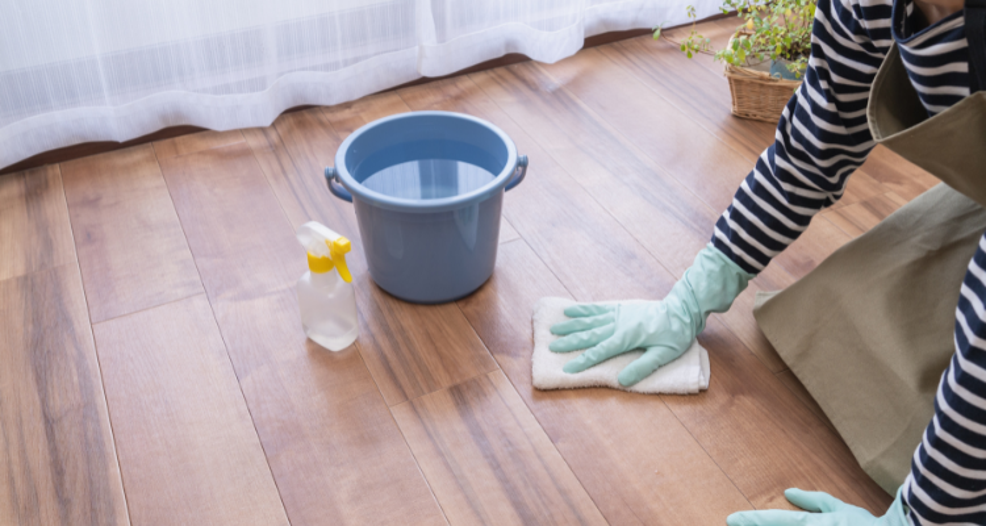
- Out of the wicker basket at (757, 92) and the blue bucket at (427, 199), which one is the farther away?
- The wicker basket.
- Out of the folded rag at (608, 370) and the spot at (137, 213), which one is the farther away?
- The spot at (137, 213).
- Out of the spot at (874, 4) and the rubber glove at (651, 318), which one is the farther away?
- The rubber glove at (651, 318).
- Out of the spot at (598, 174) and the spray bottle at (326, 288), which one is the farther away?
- The spot at (598, 174).
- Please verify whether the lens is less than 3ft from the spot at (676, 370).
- No.
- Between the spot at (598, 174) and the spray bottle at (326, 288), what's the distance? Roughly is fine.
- 2ft.
